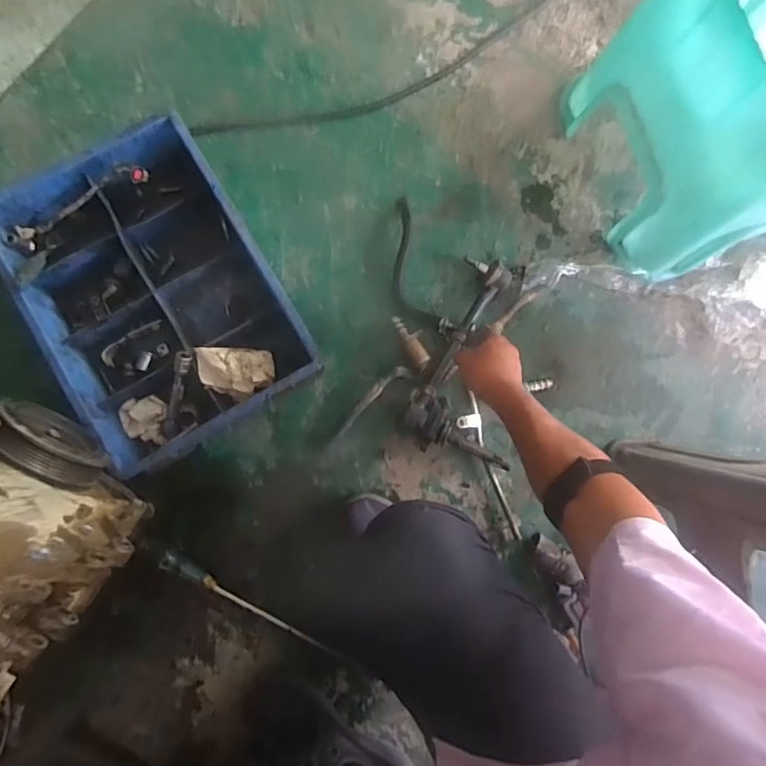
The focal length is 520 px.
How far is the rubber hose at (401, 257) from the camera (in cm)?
83.6
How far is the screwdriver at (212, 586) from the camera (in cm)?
76.7
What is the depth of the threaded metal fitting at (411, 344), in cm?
82.1
